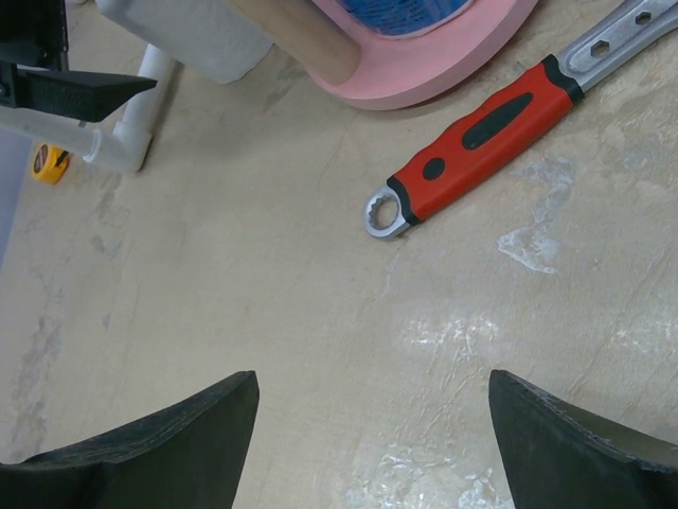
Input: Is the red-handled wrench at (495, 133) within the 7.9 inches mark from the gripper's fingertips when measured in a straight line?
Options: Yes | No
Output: Yes
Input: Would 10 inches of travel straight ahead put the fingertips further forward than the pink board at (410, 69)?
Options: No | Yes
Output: Yes
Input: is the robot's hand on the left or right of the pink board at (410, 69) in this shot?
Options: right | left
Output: left
